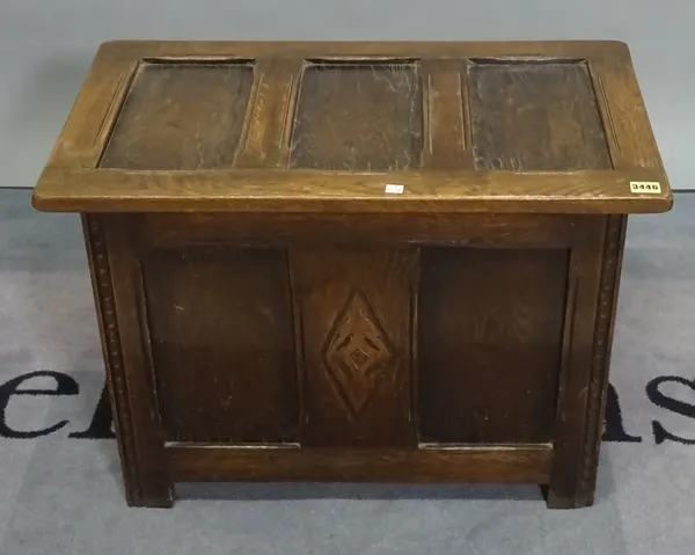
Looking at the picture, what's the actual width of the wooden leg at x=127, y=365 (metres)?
~0.06 m
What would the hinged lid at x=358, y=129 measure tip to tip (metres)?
~0.77 m
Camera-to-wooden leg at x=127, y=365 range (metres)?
~2.25 m
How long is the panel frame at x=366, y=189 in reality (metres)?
~0.74 m
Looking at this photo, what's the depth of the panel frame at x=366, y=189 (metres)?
~2.06 m
